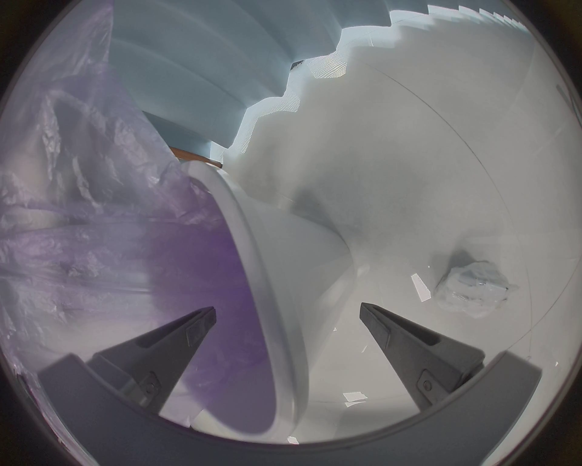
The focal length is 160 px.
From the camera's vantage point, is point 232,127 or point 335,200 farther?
point 232,127

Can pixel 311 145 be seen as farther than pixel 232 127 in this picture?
No

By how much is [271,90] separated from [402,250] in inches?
17.80

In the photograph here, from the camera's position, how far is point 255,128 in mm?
402

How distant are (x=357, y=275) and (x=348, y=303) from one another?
5.4cm

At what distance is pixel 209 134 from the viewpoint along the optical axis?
0.362m

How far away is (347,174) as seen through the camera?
0.264 metres

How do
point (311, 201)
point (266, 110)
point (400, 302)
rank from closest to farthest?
point (400, 302)
point (311, 201)
point (266, 110)

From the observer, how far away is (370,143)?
0.240 meters

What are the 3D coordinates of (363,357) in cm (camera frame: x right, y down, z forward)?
(13.6, 22.9, 23.0)

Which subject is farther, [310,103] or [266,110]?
[266,110]

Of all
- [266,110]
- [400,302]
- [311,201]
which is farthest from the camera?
[266,110]

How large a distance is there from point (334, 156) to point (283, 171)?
0.118 metres

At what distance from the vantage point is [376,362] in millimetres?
216

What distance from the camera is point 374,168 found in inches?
9.39

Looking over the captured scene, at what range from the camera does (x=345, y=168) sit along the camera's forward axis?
26.5 centimetres

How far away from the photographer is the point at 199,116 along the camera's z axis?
0.312 m

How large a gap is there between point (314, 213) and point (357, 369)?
1.041 ft

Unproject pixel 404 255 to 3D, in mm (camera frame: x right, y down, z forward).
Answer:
(177, 34, 211)

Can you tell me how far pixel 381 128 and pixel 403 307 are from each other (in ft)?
1.018

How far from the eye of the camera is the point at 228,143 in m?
0.420

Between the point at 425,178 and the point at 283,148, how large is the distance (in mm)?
293

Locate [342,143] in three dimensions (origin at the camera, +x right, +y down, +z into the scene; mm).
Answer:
(99, -173, 269)
